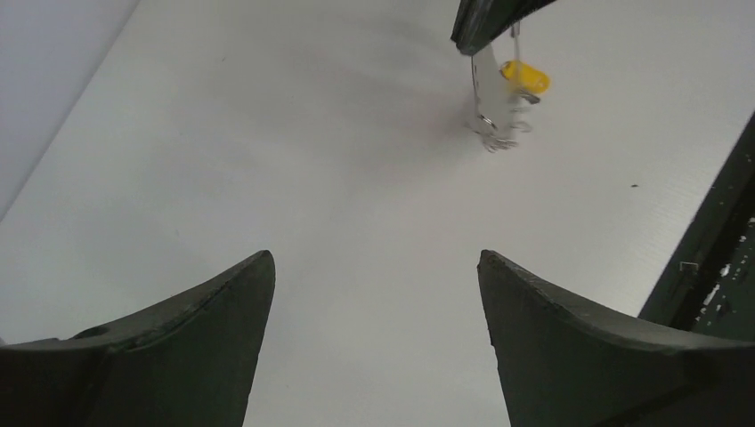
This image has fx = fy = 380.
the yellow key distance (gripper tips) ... 31.7 cm
